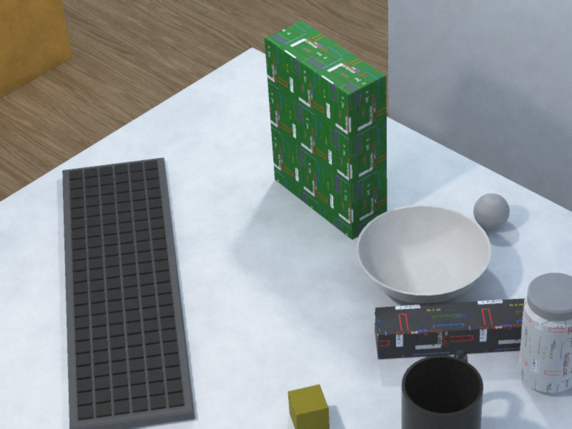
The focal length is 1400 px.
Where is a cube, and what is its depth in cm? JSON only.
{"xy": [309, 408], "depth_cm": 142.5}
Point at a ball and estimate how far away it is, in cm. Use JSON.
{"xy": [491, 211], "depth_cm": 163.9}
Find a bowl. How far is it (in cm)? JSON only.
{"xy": [423, 253], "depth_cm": 163.5}
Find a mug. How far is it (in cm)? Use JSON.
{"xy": [442, 394], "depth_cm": 142.6}
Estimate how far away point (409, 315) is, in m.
1.513
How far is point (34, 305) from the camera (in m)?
1.609
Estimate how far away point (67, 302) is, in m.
1.591
